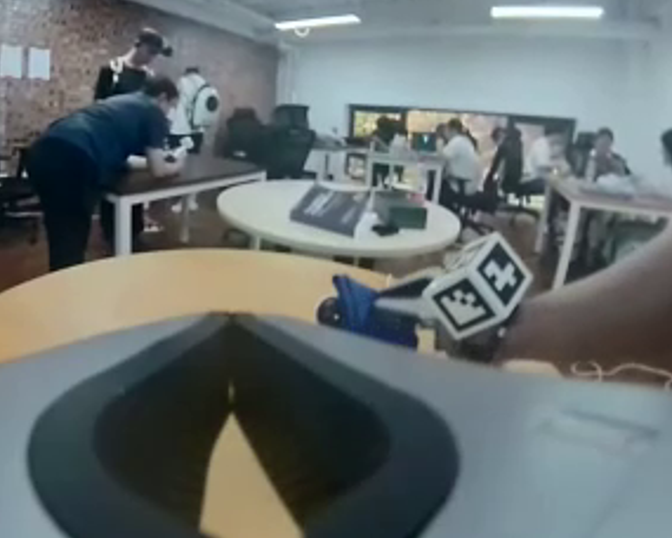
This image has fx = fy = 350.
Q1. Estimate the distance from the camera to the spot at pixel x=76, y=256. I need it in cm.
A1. 122 centimeters

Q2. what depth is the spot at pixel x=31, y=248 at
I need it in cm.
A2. 195 centimeters

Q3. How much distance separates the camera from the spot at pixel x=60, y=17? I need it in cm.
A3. 196 centimeters

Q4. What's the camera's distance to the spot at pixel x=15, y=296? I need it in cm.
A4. 50 centimeters

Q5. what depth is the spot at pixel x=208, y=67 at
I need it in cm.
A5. 392 centimeters

